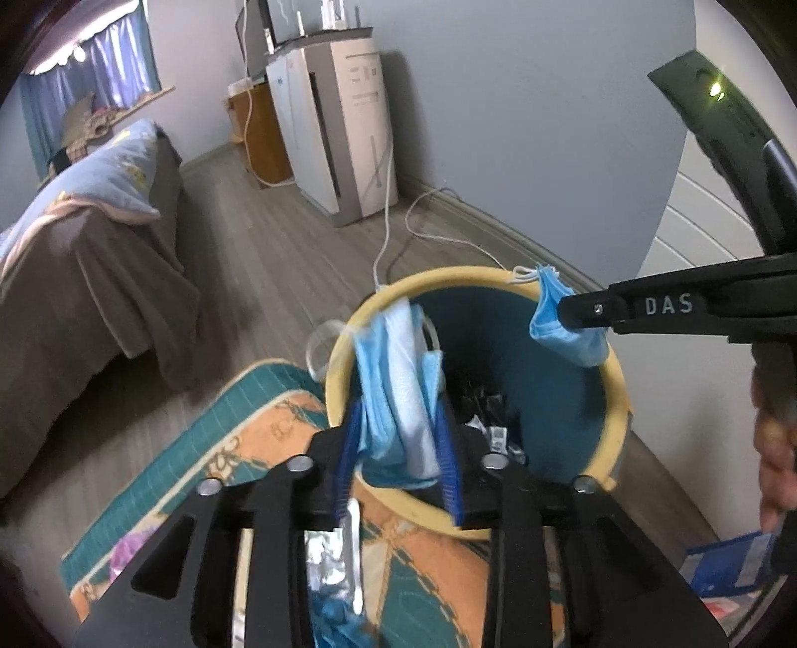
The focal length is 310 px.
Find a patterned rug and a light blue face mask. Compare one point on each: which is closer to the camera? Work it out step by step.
Patterned rug: at (424, 581), depth ≈ 15.9 cm
Light blue face mask: at (399, 374), depth ≈ 12.1 cm
Comparison: 12.1 < 15.9
Closer to the camera: light blue face mask
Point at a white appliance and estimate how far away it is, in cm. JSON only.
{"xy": [325, 80], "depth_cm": 55.6}
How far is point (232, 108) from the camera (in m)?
0.923
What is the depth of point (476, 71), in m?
0.462
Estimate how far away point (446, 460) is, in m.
0.084
